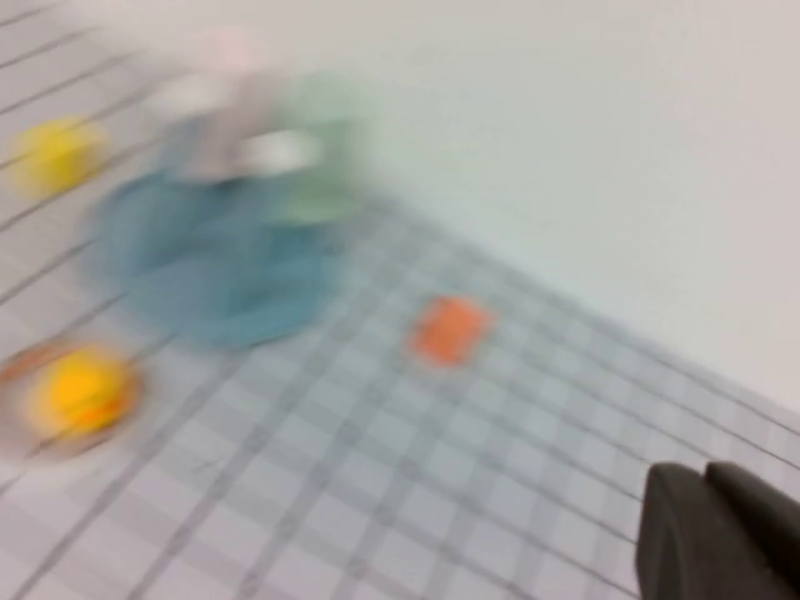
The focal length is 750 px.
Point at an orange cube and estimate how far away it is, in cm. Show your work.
Pixel: (454, 324)
Edge pixels: (433, 360), (467, 300)
Span in pixels = √((467 − 433)² + (360 − 300)²) = 69 px
Actual span ≈ 5.3 cm
Distance = focal length × actual span ÷ span in pixels = 750 × 5.3 ÷ 69 = 57.6 cm
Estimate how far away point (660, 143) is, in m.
0.54
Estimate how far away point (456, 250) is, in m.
0.67
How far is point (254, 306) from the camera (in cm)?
54.0
